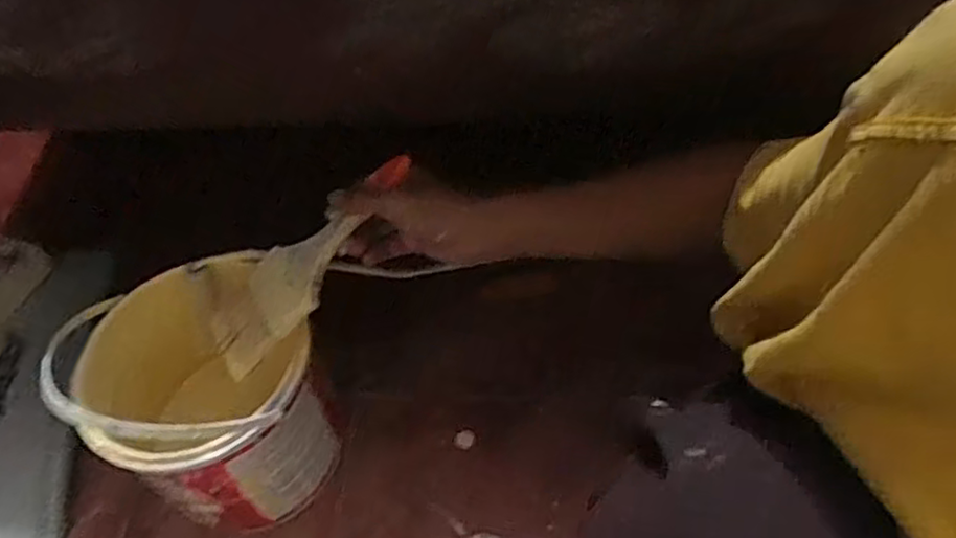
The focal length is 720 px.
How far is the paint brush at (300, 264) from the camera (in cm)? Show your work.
Edge pixels: (215, 341), (407, 155)
Real size parallel to the image plane ~ 20.8 cm
Size in pixels = sqrt((407 - 215)**2 + (341 - 155)**2) = 267 px
Distance = focal length * real size / size in pixels = 720 * 20.8 / 267 = 56.1 cm
